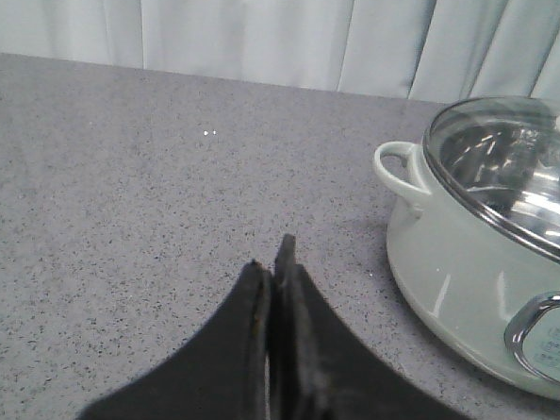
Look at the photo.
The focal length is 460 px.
> Who's closer to the camera, the spot at pixel (72, 324) or the spot at pixel (349, 39)?
I'd say the spot at pixel (72, 324).
> How far from the spot at pixel (450, 93) is the spot at pixel (349, 39) (cm)?
Approximately 19.1 cm.
> Guess how far the spot at pixel (524, 207) is from the lens. In cm, please.
Close to 46.3 cm.
> What's the camera-distance offset of the spot at pixel (450, 93) beyond the spot at pixel (399, 385) (cm)?
About 67.7 cm further away.
